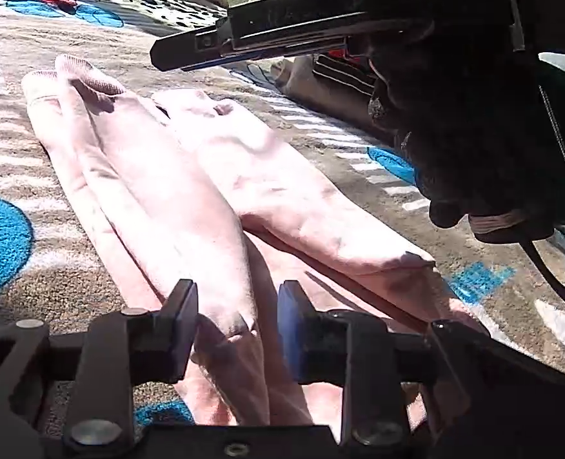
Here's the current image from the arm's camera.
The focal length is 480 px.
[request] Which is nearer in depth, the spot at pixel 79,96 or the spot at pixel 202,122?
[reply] the spot at pixel 79,96
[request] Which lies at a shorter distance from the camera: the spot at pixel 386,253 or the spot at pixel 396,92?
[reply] the spot at pixel 396,92
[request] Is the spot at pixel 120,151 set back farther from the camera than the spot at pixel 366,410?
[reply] yes
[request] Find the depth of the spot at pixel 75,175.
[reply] 0.25 m
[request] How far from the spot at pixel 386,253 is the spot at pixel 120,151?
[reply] 0.17 m
